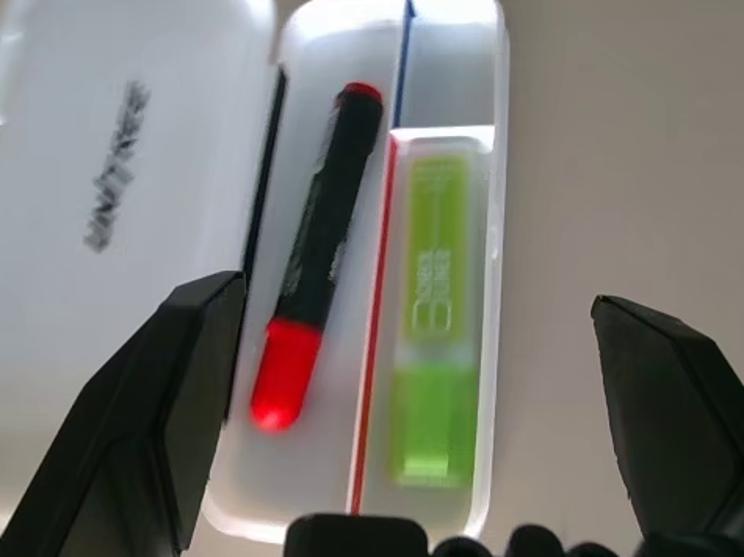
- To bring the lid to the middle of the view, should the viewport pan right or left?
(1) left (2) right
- (1)
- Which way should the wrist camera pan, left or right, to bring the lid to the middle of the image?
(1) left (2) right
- (1)
